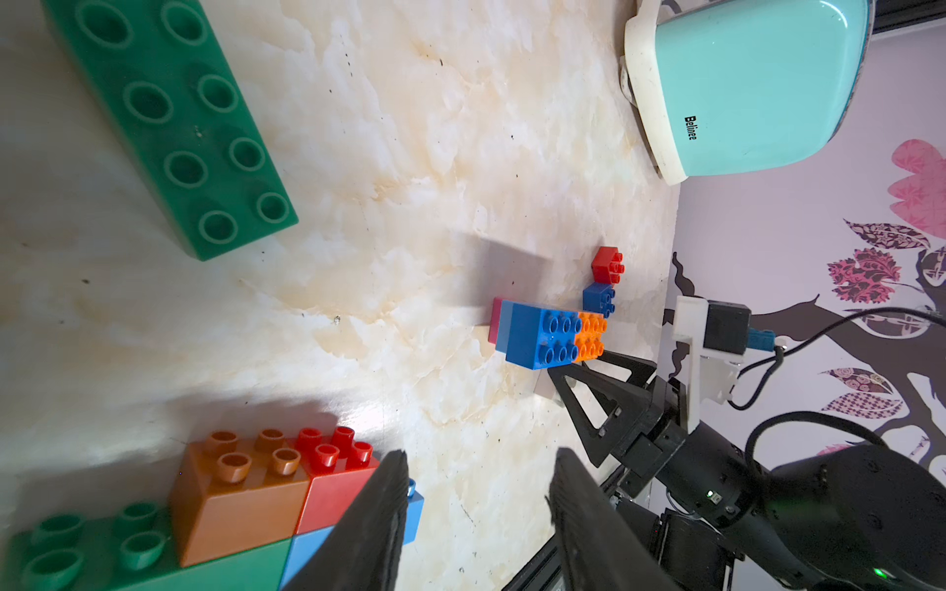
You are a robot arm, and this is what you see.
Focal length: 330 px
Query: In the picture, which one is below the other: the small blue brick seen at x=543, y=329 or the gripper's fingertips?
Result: the gripper's fingertips
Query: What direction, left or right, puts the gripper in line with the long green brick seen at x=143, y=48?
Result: left
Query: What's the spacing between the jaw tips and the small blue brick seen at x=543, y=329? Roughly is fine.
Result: ~10 cm
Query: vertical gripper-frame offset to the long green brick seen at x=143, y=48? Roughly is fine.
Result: 10 cm up
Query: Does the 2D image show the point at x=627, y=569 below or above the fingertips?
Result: below
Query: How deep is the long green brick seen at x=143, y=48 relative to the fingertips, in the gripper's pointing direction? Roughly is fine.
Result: ~4 cm
